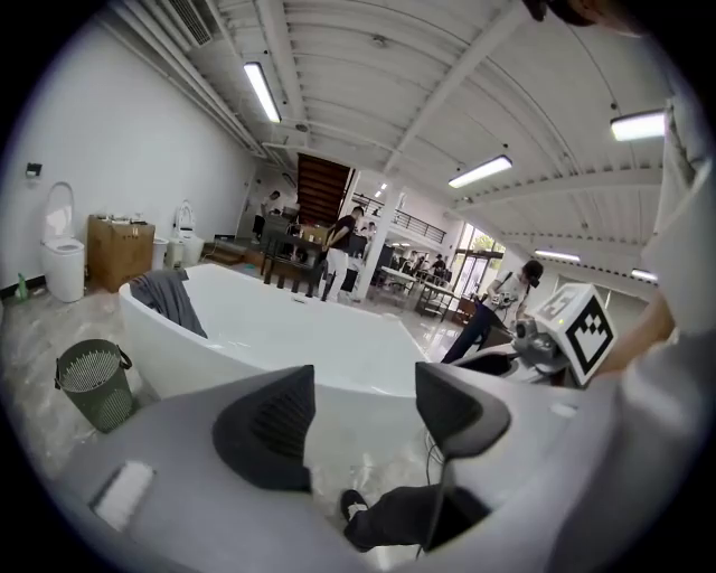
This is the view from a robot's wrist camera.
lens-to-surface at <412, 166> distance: 2.77 m
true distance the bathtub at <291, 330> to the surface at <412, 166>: 3.41 m
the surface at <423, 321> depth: 3.29 m
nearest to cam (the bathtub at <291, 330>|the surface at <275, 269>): The bathtub at <291, 330>
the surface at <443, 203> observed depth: 3.36 m
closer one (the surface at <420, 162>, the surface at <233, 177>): The surface at <420, 162>
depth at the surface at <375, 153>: 2.77 m
